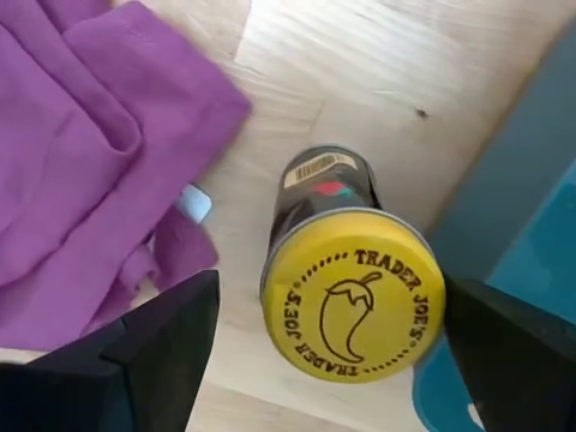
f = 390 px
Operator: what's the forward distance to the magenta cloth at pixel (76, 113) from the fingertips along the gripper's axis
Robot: 6.5 cm
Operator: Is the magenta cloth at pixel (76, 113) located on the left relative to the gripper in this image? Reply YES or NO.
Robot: YES
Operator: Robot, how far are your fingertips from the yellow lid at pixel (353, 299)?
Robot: 1.1 cm
